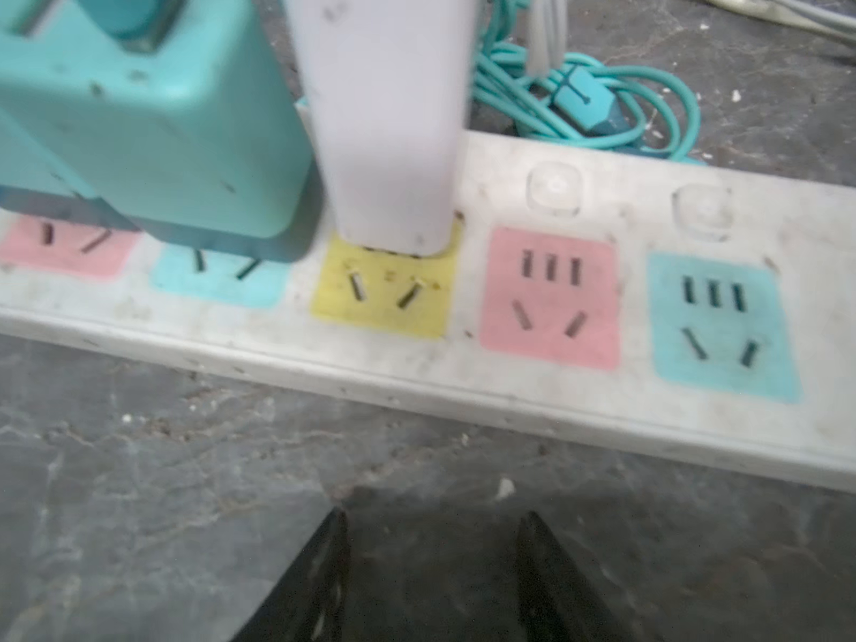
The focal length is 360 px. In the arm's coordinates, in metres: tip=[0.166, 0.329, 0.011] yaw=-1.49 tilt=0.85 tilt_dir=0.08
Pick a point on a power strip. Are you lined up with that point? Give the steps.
Power strip: at (794, 371)
Spot straight below the gripper: (430, 523)
Offset right in the picture ≈ 0.089 m
Offset up in the picture ≈ 0.034 m
Picture right, in the arm's axes = (cos(yaw), sin(yaw)) = (cos(-1.49), sin(-1.49)) = (0.081, -0.997)
Picture up, in the arm's axes = (-sin(yaw), cos(yaw)) = (0.997, 0.081)
Move = offset right × picture right + offset up × picture up = 0.089 × (0.081, -0.997) + 0.034 × (0.997, 0.081) = (0.041, -0.086) m
Goal = tip + move = (0.166, 0.329) + (0.041, -0.086) = (0.207, 0.243) m
Length of the move = √(0.041² + (-0.086)²) = 0.095 m
Lined up (within 0.02 m)? 0.095 ≥ 0.02, so no
